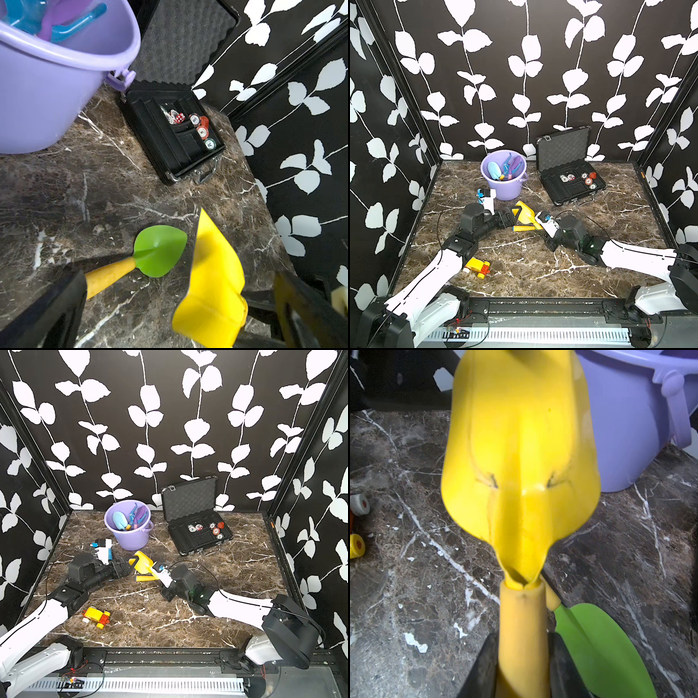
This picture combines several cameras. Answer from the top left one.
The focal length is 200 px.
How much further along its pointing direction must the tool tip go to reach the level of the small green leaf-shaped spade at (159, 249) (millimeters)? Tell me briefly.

Roughly 165 millimeters ahead of the tips.

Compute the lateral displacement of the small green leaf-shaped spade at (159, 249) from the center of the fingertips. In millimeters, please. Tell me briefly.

For the small green leaf-shaped spade at (159, 249): 31 millimeters to the left.

